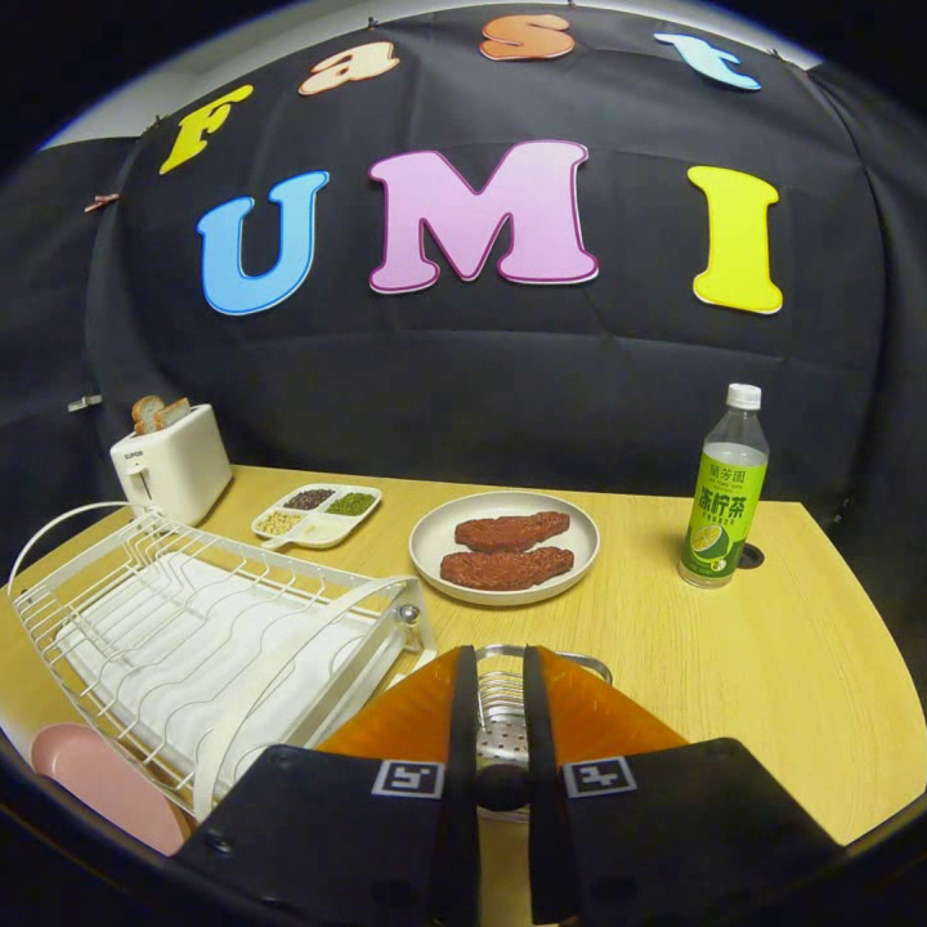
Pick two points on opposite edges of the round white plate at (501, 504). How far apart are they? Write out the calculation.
Real span ~ 19.6 cm
Edges: (410, 548), (598, 548)
Span in the image = 598 - 410 = 188 px
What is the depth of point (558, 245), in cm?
50.9
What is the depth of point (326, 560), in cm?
43.3
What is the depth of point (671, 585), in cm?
38.1
